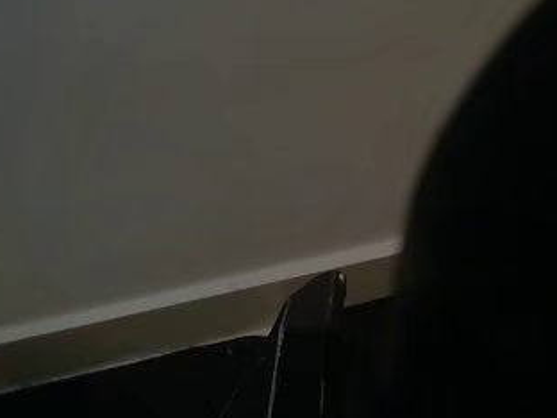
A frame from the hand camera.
The spot at pixel (109, 290): more than 460 mm from the lens or not?
yes
Estimate depth: the spot at pixel (213, 306). No need to be exact. Tell me briefly.
Close to 829 mm.
Range to the spot at pixel (65, 300)? No need to be exact. Tell me briefly.
About 788 mm from the camera.
